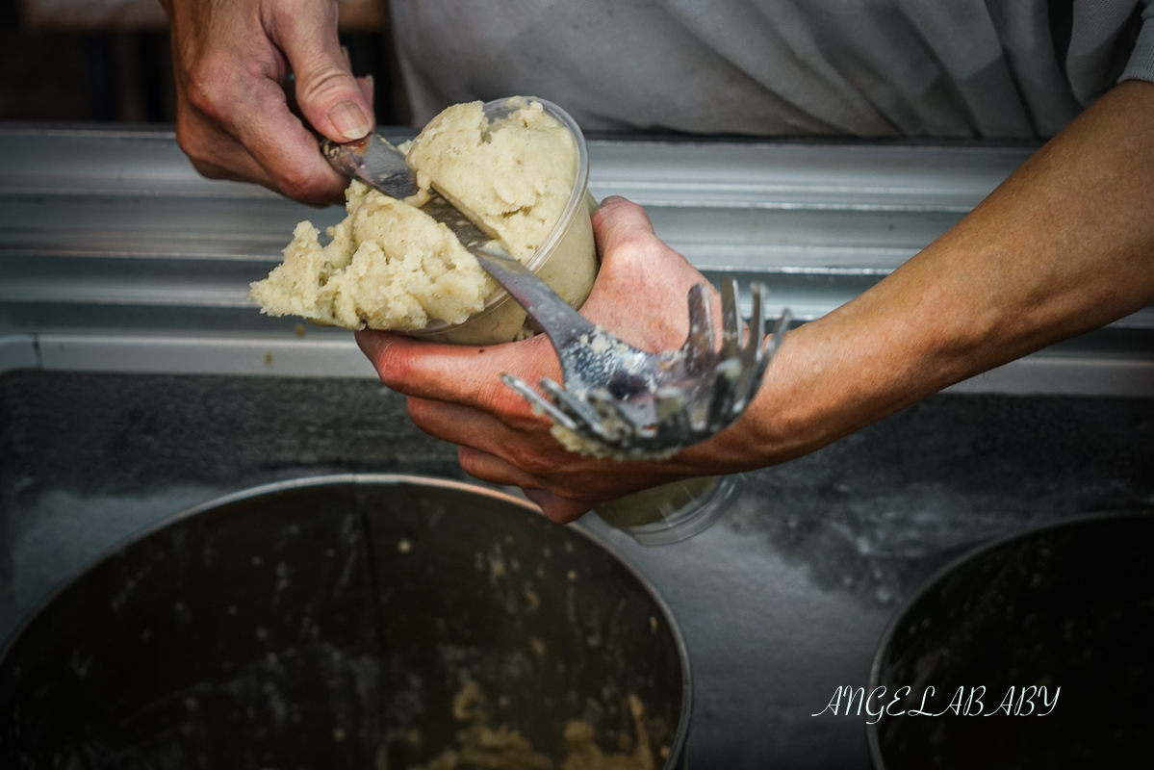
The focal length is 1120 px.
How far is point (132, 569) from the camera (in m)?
0.53
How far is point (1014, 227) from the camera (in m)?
0.41
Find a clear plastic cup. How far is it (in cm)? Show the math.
Pixel: (575, 288)
Edges: (485, 104), (676, 540)
Size in the image = √((676 - 485)² + (540 - 104)²) = 476 px
Actual size ≈ 18.4 cm
Distance from the camera = focal length · actual size / size in the image = 1120 · 18.4 / 476 = 43.3 cm
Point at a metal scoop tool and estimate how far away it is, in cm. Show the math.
Pixel: (591, 352)
Edges: (324, 155), (736, 418)
Size in the image = √((736 - 324)² + (418 - 155)²) = 489 px
Actual size ≈ 15.9 cm
Distance from the camera = focal length · actual size / size in the image = 1120 · 15.9 / 489 = 36.4 cm
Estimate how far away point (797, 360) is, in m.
0.41
